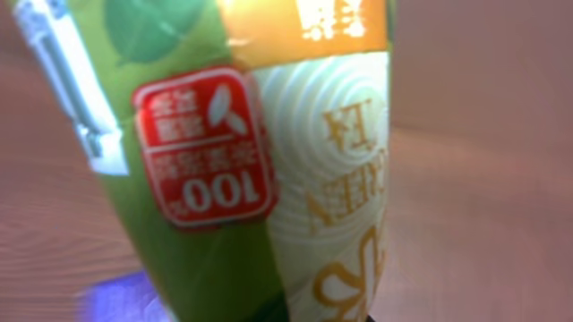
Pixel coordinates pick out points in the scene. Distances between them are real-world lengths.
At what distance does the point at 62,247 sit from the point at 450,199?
1.725ft

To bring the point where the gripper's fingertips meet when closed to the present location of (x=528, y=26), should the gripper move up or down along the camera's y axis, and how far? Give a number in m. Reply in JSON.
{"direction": "up", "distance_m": 0.174}

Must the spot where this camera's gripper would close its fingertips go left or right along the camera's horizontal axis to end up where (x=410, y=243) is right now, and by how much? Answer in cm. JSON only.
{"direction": "right", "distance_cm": 17.1}

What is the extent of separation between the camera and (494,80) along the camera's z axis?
0.36m

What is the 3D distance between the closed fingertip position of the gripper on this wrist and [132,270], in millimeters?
331

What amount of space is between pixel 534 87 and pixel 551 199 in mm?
188

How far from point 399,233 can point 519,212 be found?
0.624 ft

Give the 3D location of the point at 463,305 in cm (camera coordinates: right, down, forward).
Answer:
(22.3, 18.2, 35.7)

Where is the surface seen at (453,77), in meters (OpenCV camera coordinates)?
(0.220, -0.107, 0.373)

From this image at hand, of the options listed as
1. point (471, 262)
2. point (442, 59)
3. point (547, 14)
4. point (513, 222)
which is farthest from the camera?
point (513, 222)

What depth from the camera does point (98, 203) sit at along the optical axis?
38.4cm

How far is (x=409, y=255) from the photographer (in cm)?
38.2

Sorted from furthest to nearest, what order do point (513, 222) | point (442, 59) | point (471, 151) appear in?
point (471, 151) → point (513, 222) → point (442, 59)

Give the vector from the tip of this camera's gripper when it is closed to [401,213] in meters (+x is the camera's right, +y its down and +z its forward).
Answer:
(0.166, 0.041, 0.313)

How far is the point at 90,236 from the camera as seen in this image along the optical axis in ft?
1.20

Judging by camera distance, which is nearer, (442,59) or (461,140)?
(442,59)

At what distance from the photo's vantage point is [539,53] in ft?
1.06

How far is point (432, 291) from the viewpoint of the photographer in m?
0.36

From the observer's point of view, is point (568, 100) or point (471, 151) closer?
point (568, 100)

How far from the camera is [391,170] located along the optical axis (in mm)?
437

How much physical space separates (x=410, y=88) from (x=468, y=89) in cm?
7.4

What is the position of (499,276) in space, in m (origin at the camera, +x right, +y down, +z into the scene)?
(0.282, 0.154, 0.376)

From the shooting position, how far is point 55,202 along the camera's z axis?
1.249 feet

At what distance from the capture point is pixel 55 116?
17.27 inches

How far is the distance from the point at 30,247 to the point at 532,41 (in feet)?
2.07

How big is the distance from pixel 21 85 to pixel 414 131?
2.088 ft
